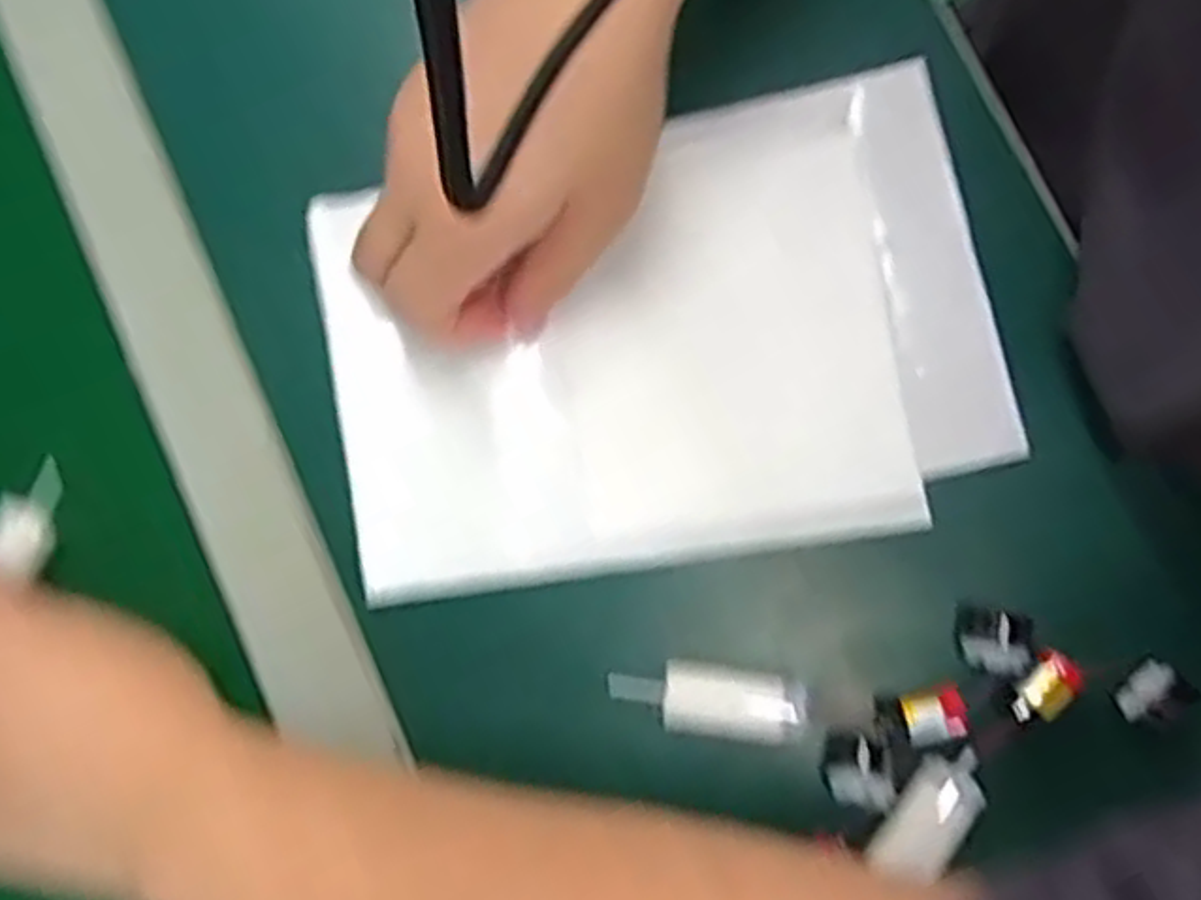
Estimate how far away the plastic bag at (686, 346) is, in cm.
41.1
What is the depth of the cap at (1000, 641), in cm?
37.5
